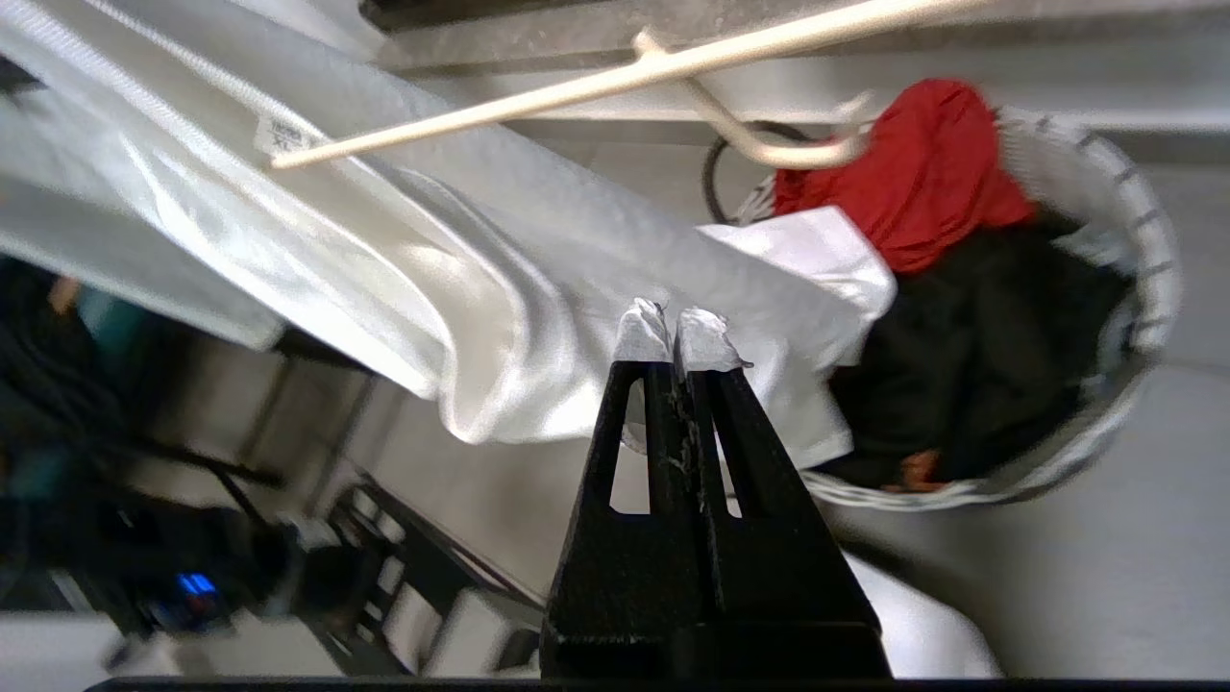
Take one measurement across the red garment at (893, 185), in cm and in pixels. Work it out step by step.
Actual span: about 12.3 cm
Edges: (870, 135), (931, 263)
Span in pixels = sqrt((931 - 870)^2 + (263 - 135)^2) = 142 px
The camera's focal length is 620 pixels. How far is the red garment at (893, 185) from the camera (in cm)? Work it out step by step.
Depth = focal length * actual span / span in pixels = 620 * 12.3 / 142 = 53.7 cm
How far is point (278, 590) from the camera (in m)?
0.53
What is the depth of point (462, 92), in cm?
126.7
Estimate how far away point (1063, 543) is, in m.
0.60
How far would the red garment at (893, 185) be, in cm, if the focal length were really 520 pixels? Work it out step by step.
Depth = focal length * actual span / span in pixels = 520 * 12.3 / 142 = 45.0 cm
